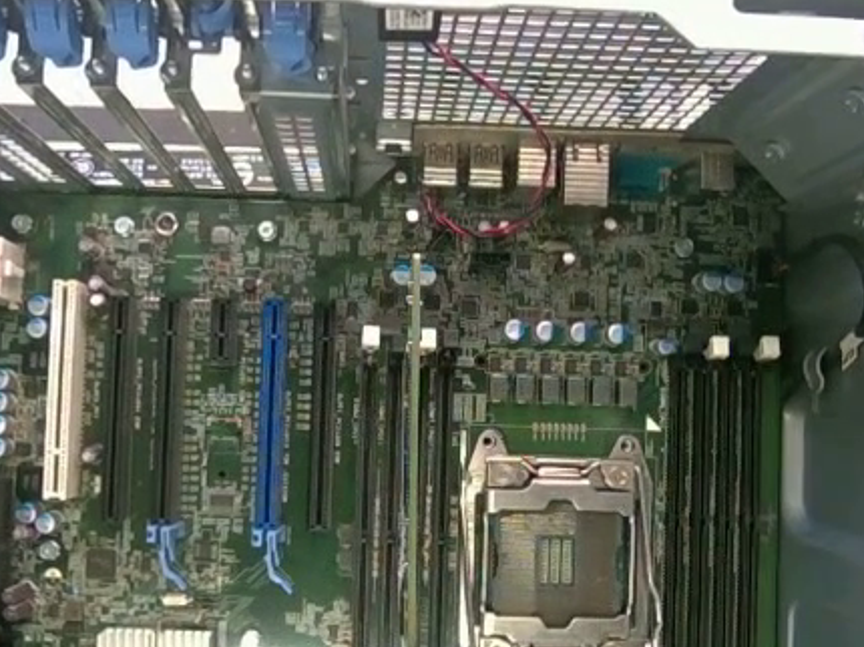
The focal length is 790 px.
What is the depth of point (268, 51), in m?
0.206
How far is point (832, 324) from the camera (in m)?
0.291
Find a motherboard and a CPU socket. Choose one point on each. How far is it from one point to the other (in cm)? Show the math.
Motherboard: at (312, 435), depth ≈ 31.9 cm
CPU socket: at (561, 585), depth ≈ 31.6 cm
Gap across the image ≈ 11.6 cm
Depth gap = 31.9 − 31.6 = 0.3 cm
Straight-line distance = √(gap across the image² + depth gap²) = √(11.6² + 0.3²) = 11.6 cm
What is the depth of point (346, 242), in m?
0.324
